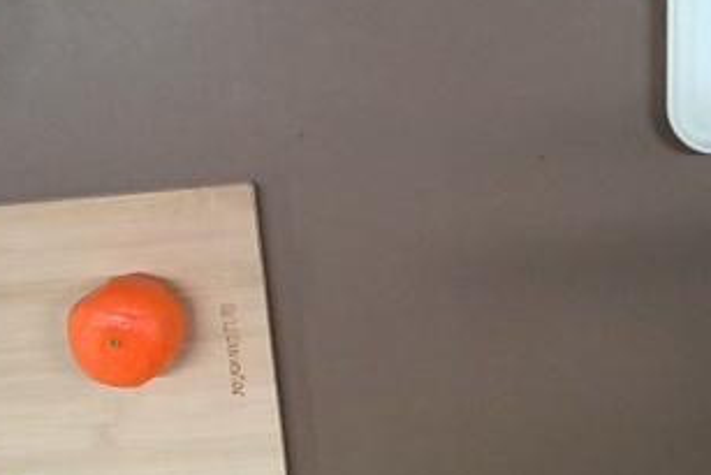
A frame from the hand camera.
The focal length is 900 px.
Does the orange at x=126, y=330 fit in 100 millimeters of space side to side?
Yes

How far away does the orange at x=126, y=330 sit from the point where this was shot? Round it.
Roughly 58 centimeters from the viewpoint.

